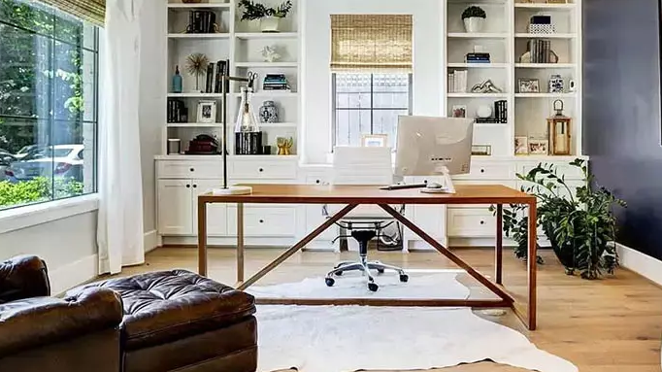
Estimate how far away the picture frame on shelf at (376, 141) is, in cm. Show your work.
Edge pixels: (361, 140), (387, 140)
True size ~ 25.7 cm
Size in pixels = 387 - 361 = 26 px
Focal length ~ 550 px
Depth = focal length * true size / size in pixels = 550 * 25.7 / 26 = 543.7 cm
